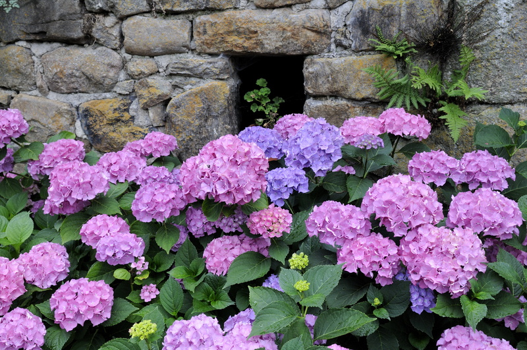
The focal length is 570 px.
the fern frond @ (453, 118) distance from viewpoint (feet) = 5.8
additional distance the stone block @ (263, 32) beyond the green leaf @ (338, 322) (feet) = 2.5
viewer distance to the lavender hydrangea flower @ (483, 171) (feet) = 4.9
